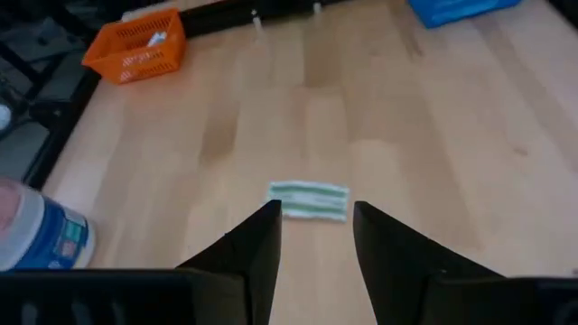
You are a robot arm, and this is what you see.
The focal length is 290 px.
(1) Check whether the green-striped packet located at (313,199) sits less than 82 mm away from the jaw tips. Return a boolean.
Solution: False
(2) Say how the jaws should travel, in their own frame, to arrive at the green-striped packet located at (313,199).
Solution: 12 mm right, 80 mm down, 173 mm forward
